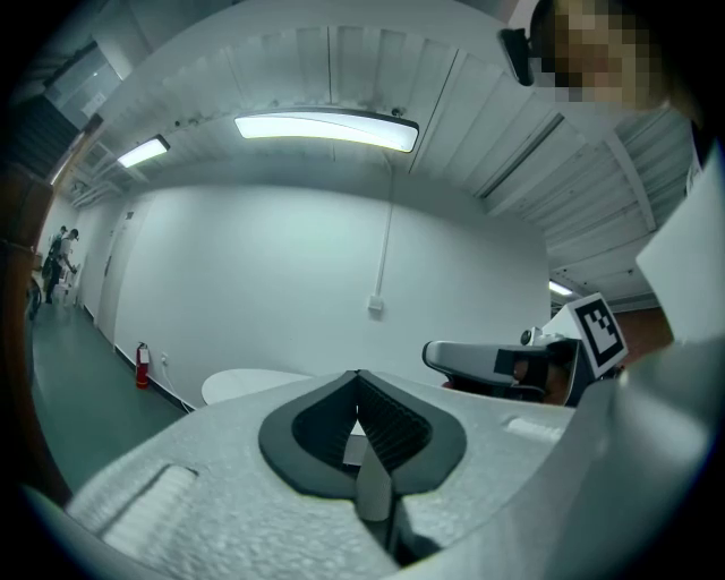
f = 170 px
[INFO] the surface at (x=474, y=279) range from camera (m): 1.27
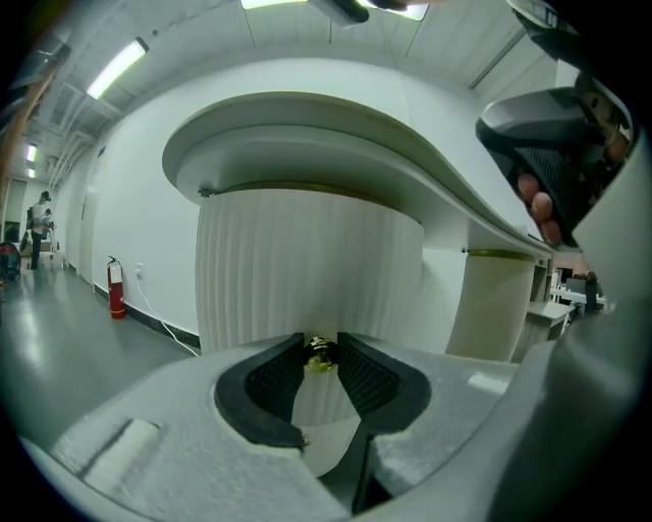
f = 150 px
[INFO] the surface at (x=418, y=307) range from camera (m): 0.73
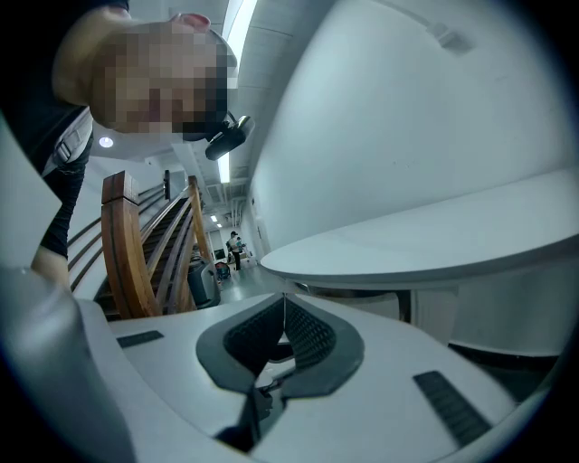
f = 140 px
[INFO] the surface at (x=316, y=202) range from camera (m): 1.12
